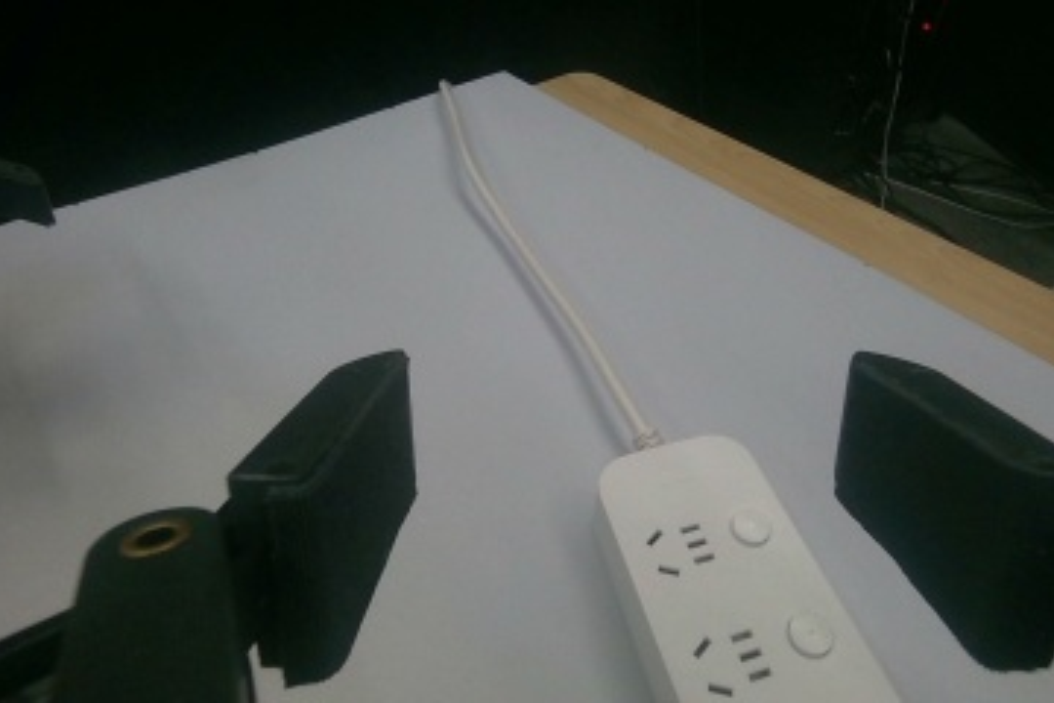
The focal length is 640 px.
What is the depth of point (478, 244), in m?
0.419
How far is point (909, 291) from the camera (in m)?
0.388
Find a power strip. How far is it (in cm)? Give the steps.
Position in the image: (745, 631)
Edges: (641, 651), (806, 550)
Apparent size = √((806 - 641)² + (651 - 550)²) = 193 px
Actual size ≈ 7.1 cm
Distance from the camera = focal length · actual size / apparent size = 640 · 7.1 / 193 = 23.5 cm
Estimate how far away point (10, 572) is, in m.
0.260
